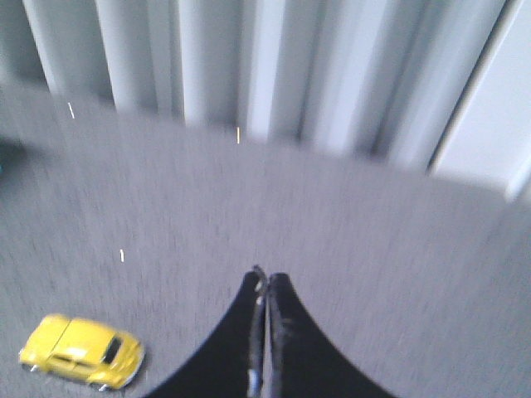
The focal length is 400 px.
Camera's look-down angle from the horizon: 44 degrees
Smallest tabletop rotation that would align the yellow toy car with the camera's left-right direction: 12 degrees
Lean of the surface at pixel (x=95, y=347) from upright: 87 degrees
